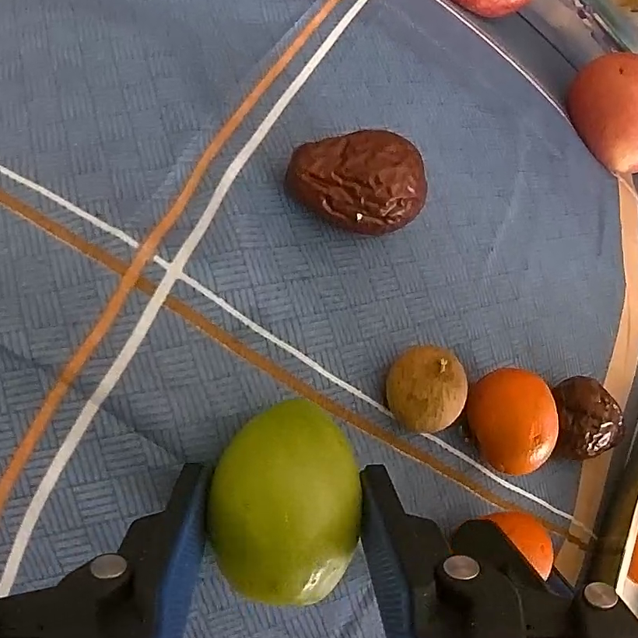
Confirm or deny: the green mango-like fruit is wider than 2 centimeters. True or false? True
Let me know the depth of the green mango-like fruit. About 10.1 centimeters from the camera.
